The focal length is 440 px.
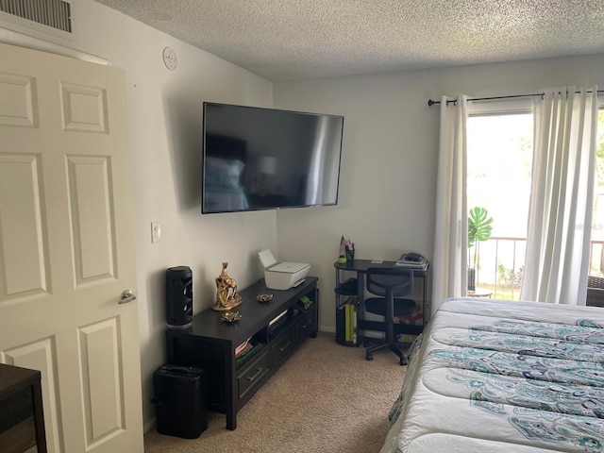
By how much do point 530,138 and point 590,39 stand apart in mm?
865

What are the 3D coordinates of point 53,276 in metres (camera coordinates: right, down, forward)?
(-1.09, 0.22, 1.91)

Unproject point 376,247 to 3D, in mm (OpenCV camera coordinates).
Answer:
(704, 202, 4152)

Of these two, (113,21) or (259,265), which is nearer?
(113,21)

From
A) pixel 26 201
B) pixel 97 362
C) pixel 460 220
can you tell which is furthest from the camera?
pixel 460 220

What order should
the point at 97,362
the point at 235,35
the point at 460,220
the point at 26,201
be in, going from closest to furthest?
1. the point at 26,201
2. the point at 97,362
3. the point at 235,35
4. the point at 460,220

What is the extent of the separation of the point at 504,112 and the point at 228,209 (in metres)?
2.44

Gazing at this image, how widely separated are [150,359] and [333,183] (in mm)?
2146

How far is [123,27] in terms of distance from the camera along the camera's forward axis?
97.0 inches

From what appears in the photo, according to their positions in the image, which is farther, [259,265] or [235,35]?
[259,265]

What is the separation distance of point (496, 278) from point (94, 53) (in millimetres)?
4006

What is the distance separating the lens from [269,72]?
389 cm

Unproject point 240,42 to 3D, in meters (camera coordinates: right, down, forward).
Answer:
(-0.43, -1.27, 3.02)

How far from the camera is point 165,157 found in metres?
2.84

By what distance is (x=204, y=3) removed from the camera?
7.59 ft

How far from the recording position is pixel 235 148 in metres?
3.09

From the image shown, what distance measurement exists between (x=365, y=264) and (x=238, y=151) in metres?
1.60

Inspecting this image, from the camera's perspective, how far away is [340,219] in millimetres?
4242

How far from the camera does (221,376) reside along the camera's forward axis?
272 centimetres

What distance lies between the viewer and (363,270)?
12.3 ft

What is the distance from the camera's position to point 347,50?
3.24 meters

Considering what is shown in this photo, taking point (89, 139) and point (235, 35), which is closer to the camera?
point (89, 139)

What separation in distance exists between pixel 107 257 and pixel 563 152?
333 centimetres
